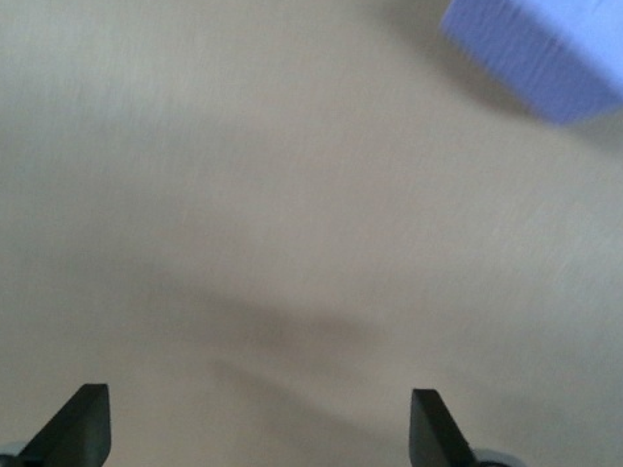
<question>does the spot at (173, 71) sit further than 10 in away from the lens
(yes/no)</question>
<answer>no</answer>
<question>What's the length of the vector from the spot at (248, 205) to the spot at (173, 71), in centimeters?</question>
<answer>6.2</answer>
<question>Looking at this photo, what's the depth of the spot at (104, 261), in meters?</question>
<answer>0.211</answer>
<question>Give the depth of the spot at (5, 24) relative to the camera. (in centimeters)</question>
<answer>20.5</answer>
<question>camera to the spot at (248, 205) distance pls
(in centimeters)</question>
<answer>20.5</answer>
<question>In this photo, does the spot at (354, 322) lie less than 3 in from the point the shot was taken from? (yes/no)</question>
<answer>no</answer>
